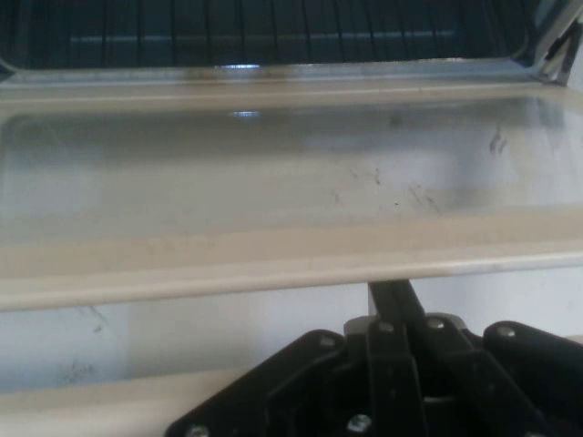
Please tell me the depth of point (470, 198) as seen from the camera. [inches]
That's 15.5 inches.
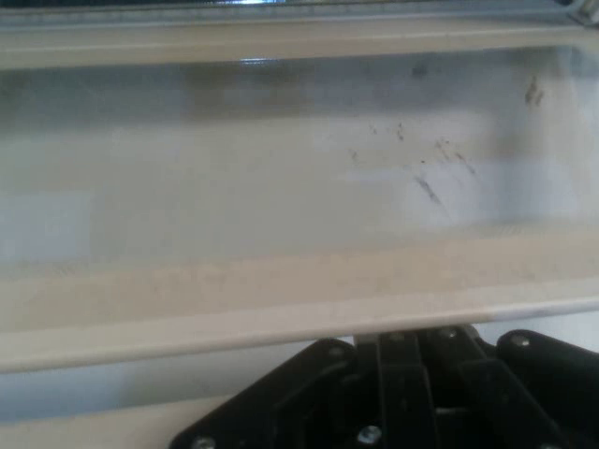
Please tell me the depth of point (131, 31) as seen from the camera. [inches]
That's 13.2 inches.
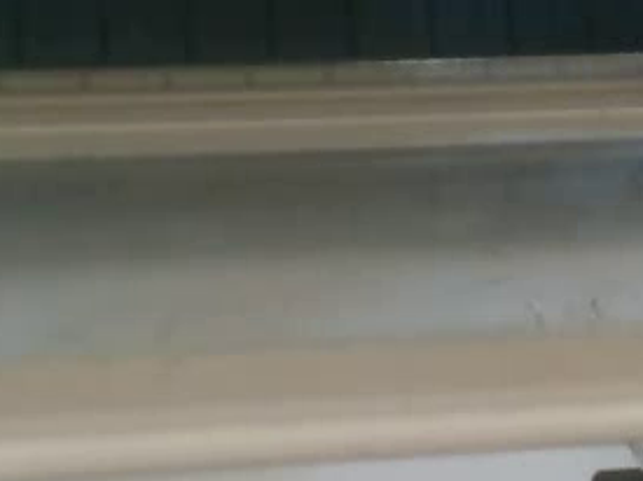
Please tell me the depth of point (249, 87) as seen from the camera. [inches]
That's 15.8 inches.
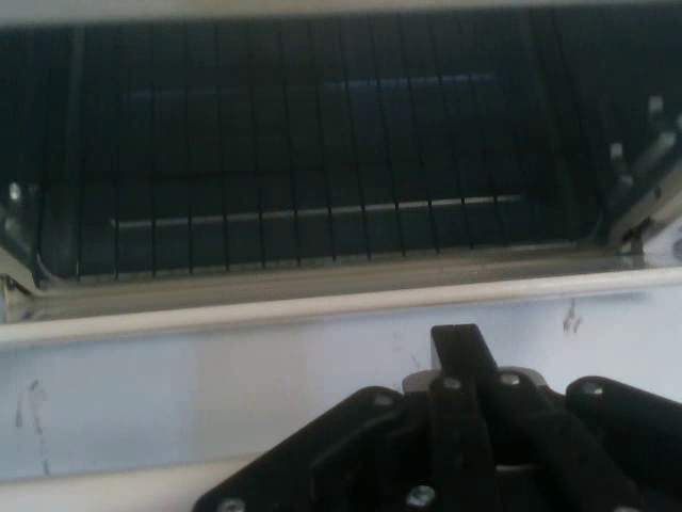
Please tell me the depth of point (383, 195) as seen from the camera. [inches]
That's 18.7 inches.
